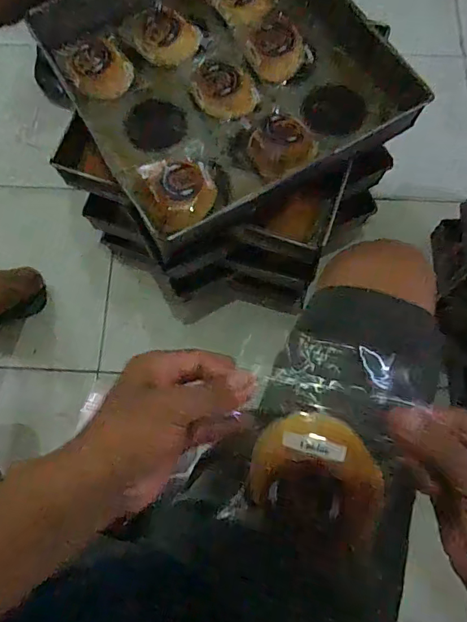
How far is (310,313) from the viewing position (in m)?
0.426

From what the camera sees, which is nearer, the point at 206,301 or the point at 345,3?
the point at 345,3

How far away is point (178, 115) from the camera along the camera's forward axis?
65.9 centimetres

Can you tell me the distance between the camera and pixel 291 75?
66.0cm

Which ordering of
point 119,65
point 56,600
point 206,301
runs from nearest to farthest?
point 56,600
point 119,65
point 206,301

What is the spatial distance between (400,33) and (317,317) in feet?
4.537

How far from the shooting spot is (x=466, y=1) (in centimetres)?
144.8

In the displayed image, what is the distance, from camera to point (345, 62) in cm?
64.0

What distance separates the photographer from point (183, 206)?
57.6cm

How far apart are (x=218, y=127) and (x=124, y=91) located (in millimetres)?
155

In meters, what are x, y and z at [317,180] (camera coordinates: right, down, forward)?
(0.116, -0.182, 0.620)

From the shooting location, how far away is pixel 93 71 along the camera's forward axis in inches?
25.01

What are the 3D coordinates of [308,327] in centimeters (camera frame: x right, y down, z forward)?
(6.9, 1.5, 42.4)

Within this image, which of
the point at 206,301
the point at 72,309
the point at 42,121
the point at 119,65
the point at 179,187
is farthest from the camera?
the point at 42,121

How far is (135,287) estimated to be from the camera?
885mm

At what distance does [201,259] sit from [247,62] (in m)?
0.306

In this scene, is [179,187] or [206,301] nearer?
[179,187]

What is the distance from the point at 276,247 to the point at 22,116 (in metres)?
0.815

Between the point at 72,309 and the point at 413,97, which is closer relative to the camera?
the point at 413,97

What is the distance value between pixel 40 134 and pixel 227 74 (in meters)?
0.662

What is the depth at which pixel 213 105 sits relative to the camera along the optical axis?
63.4 centimetres

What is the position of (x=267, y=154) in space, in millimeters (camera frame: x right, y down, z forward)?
(46, -215, 609)

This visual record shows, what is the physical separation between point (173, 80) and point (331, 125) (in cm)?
24.7
